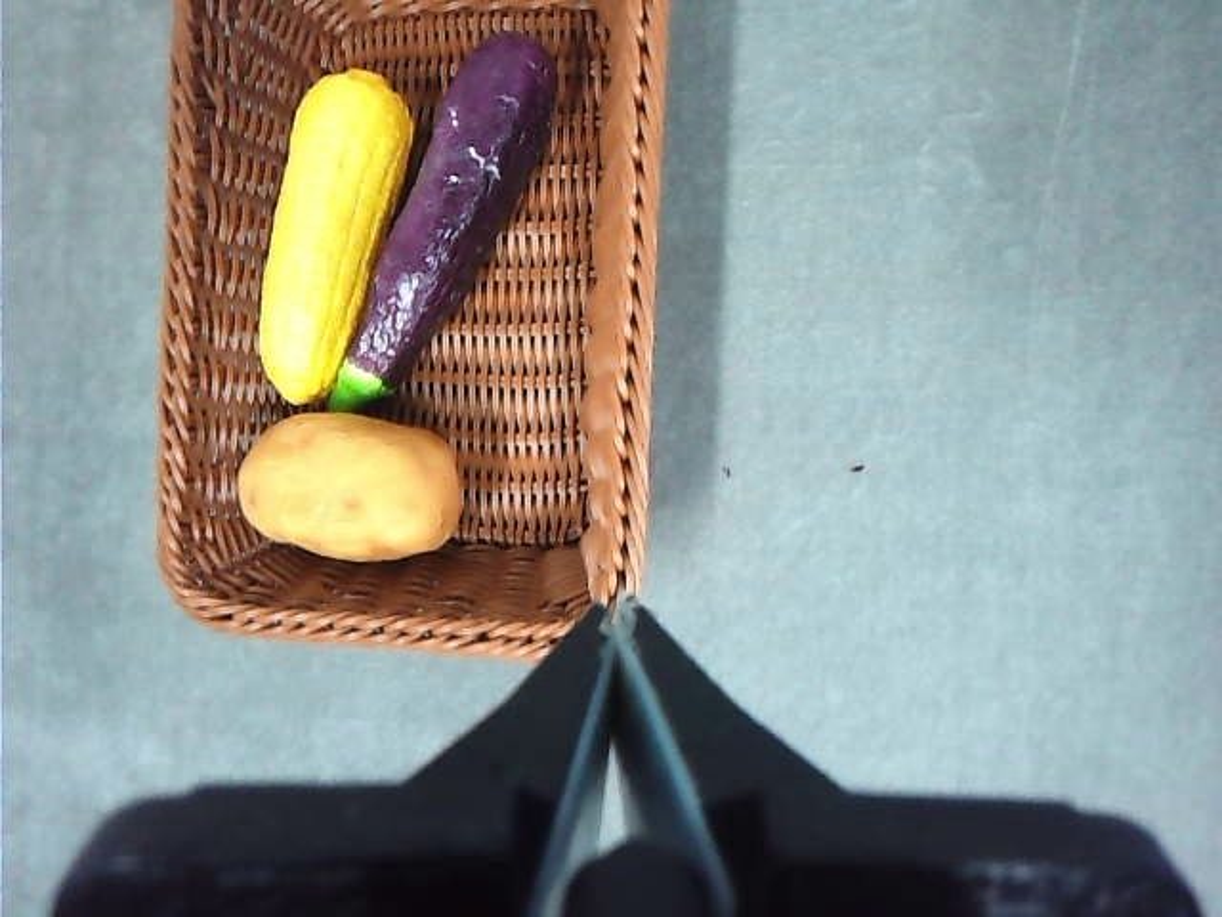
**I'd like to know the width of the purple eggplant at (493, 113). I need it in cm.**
4 cm

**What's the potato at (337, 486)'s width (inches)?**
2 in

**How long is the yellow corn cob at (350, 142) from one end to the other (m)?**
0.13 m

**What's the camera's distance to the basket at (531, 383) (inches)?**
15 in

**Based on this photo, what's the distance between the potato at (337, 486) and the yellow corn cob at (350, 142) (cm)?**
13 cm

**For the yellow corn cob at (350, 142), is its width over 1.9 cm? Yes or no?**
yes

